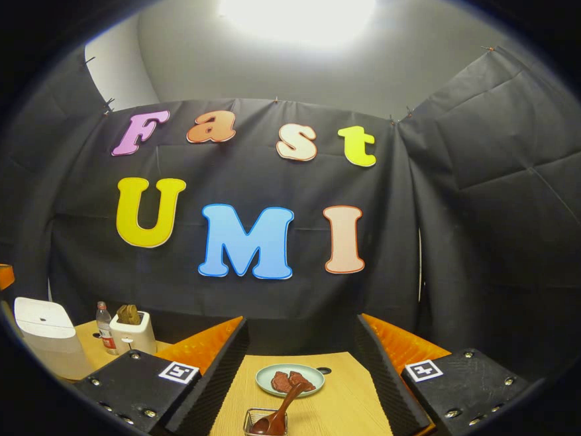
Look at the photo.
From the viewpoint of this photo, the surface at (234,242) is 82 centimetres away.
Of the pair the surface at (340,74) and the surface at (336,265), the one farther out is the surface at (340,74).
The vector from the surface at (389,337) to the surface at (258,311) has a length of 75 centimetres.
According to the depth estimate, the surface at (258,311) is 75 centimetres from the camera.
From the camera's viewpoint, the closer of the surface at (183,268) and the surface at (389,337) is the surface at (389,337).
